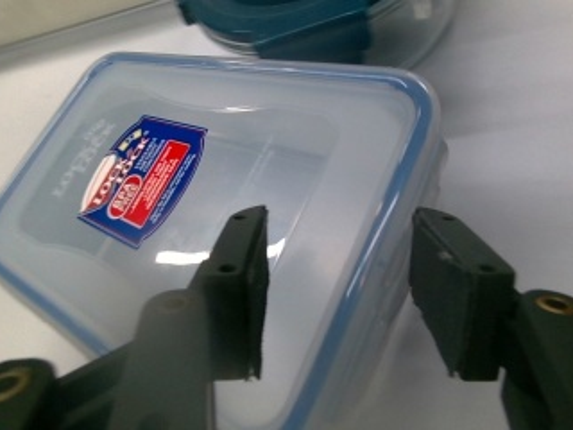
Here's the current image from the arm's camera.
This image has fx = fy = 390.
(1) Depth to the point at x=330, y=380, please. (Unit: millimeters) Format: JSON
Solution: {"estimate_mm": 109}
(2) please estimate depth for the point at x=58, y=31
(Unit: millimeters) Format: JSON
Solution: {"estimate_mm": 407}
(3) Find the distance between the point at x=523, y=103 and the camera. (Unit: millimeters) Format: JSON
Solution: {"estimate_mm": 168}
(4) Would you say the point at x=495, y=106 sits under 300 millimetres away from the camera? Format: JSON
Solution: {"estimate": true}
(5) Which of the point at x=541, y=316 and the point at x=15, y=144 is at the front, depth-wise? Format: JSON
Solution: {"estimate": "point at x=541, y=316"}
